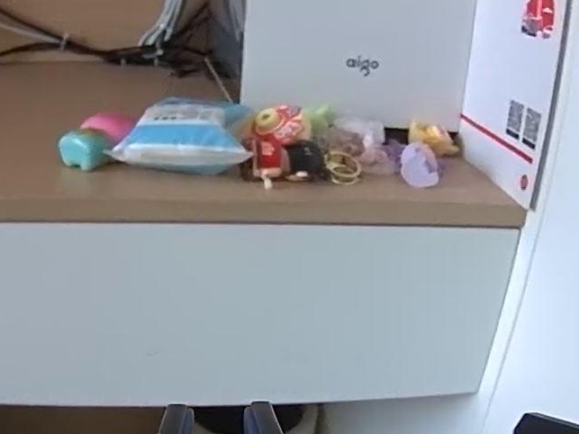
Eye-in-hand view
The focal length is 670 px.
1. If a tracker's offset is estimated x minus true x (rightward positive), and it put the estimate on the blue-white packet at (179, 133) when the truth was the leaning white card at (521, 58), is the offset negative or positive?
negative
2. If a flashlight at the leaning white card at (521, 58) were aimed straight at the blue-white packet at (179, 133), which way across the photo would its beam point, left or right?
left
